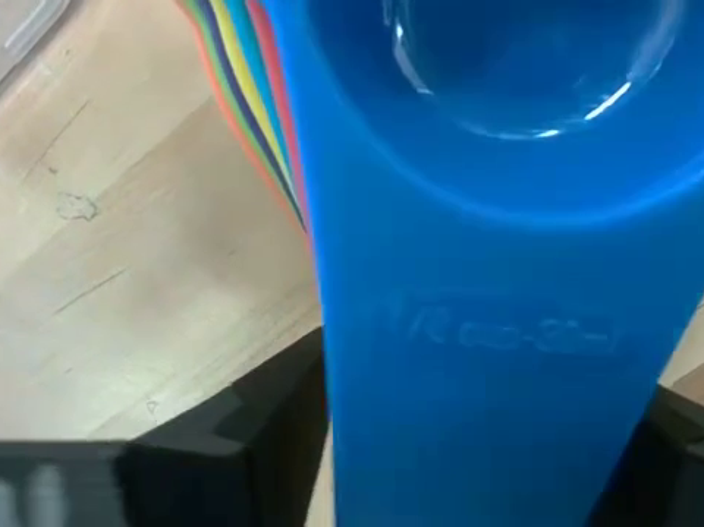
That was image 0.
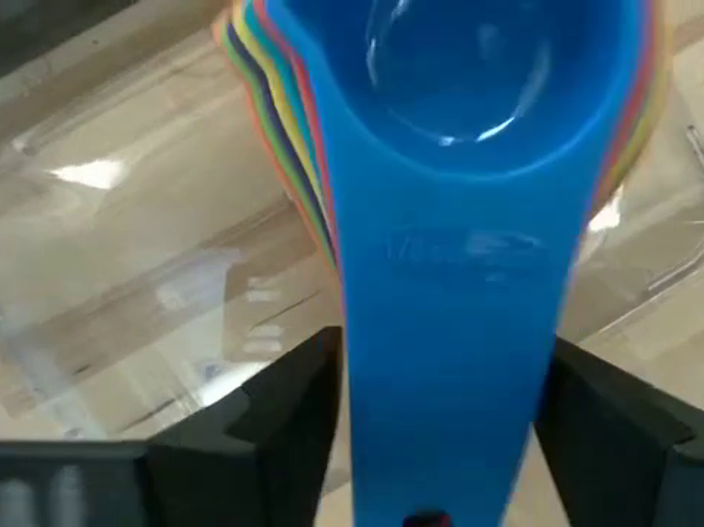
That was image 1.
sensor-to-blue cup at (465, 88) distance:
8 centimetres
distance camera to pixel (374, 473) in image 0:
6 centimetres
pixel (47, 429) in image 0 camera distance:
14 centimetres
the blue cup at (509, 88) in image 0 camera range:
5 centimetres
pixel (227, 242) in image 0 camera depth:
12 centimetres
